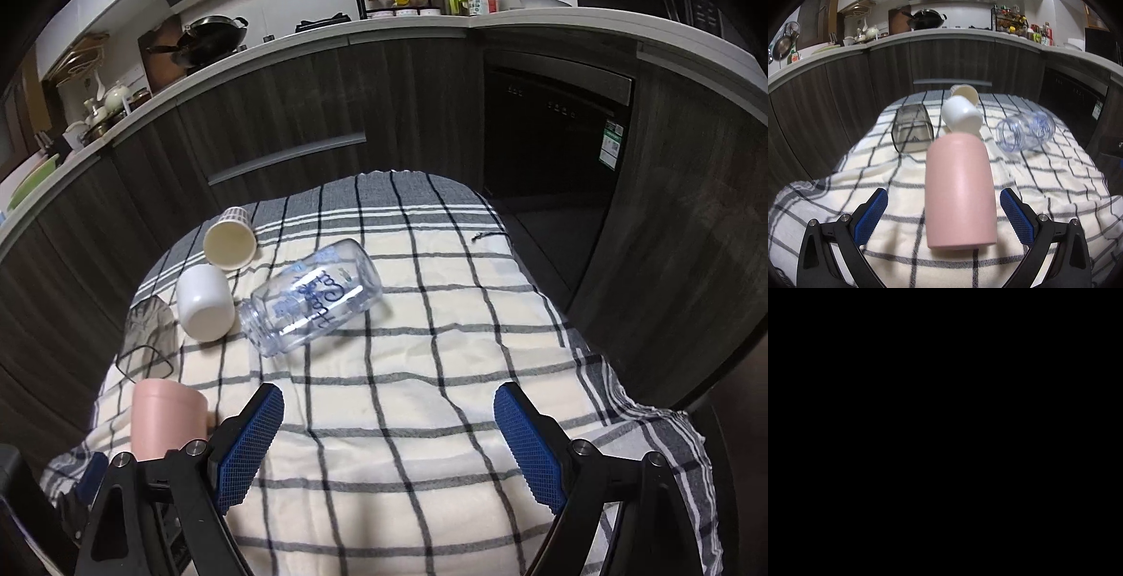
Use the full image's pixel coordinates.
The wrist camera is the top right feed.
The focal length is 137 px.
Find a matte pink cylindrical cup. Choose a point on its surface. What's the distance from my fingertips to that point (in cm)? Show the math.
Where the fingertips would meet: pixel (943, 185), depth ≈ 13.1 cm
Matte pink cylindrical cup: pixel (960, 191), depth ≈ 9.8 cm
Ahead = object depth - fingertip depth = 9.8 - 13.1 = -3.3 cm
Right of the fingertips ≈ 1.2 cm
Down from the fingertips ≈ -0.5 cm
Total distance = √(ahead² + right² + down²) = √((-3.3)² + 1.2² + (-0.5)²) = 3.5 cm
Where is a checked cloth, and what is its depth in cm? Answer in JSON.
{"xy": [1045, 177], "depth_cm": 17.5}
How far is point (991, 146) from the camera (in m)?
0.234
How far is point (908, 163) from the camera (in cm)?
20.2
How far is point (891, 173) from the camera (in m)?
0.190
